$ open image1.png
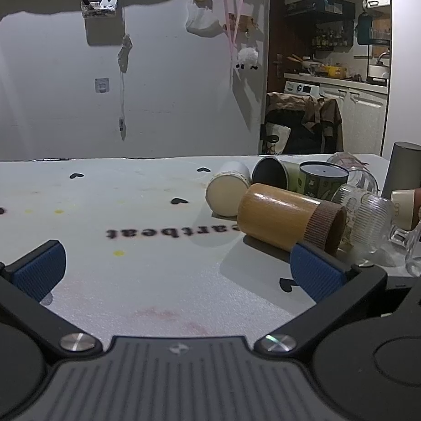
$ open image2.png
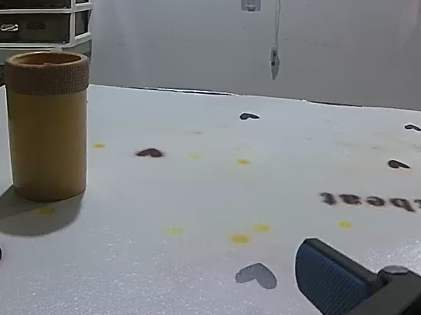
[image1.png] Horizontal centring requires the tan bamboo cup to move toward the left.
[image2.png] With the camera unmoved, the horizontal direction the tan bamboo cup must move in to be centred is right.
